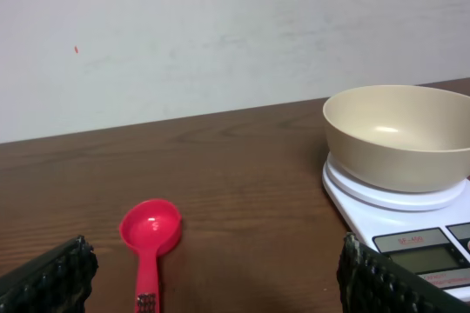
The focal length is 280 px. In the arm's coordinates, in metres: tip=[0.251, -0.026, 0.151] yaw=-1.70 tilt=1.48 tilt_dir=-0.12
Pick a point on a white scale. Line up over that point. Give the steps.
White scale: at (443, 230)
Where the gripper would land: below the picture
Error right in the picture ≈ 0.197 m
Error up in the picture ≈ 0.125 m
Picture right, in the arm's axes = (cos(yaw), sin(yaw)) = (cos(-1.70), sin(-1.70)) = (-0.129, -0.992)
Picture up, in the arm's axes = (-sin(yaw), cos(yaw)) = (0.992, -0.129)
Move = error right × picture right + error up × picture up = 0.197 × (-0.129, -0.992) + 0.125 × (0.992, -0.129) = (0.099, -0.212) m
New position = tip + move = (0.251, -0.026) + (0.099, -0.212) = (0.350, -0.238) m
Distance to move = √(0.099² + (-0.212)²) = 0.234 m
Lined up already (within 0.02 m)? 0.234 ≥ 0.02, so no
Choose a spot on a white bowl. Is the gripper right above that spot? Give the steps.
White bowl: at (409, 135)
Where the gripper would land: below the picture
Error right in the picture ≈ 0.236 m
Error up in the picture ≈ 0.262 m
Picture right, in the arm's axes = (cos(yaw), sin(yaw)) = (cos(-1.70), sin(-1.70)) = (-0.129, -0.992)
Picture up, in the arm's axes = (-sin(yaw), cos(yaw)) = (0.992, -0.129)
Move = error right × picture right + error up × picture up = 0.236 × (-0.129, -0.992) + 0.262 × (0.992, -0.129) = (0.229, -0.268) m
New position = tip + move = (0.251, -0.026) + (0.229, -0.268) = (0.480, -0.294) m
Distance to move = √(0.229² + (-0.268)²) = 0.353 m
Lined up (within 0.02 m)? 0.353 ≥ 0.02, so no
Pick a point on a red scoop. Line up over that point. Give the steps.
Red scoop: at (150, 239)
Where the gripper would land: below the picture
Error right in the picture ≈ -0.093 m
Error up in the picture ≈ 0.154 m
Picture right, in the arm's axes = (cos(yaw), sin(yaw)) = (cos(-1.70), sin(-1.70)) = (-0.129, -0.992)
Picture up, in the arm's axes = (-sin(yaw), cos(yaw)) = (0.992, -0.129)
Move = error right × picture right + error up × picture up = -0.093 × (-0.129, -0.992) + 0.154 × (0.992, -0.129) = (0.165, 0.072) m
New position = tip + move = (0.251, -0.026) + (0.165, 0.072) = (0.416, 0.046) m
Distance to move = √(0.165² + 0.072²) = 0.180 m
Lined up already (within 0.02 m)? 0.180 ≥ 0.02, so no
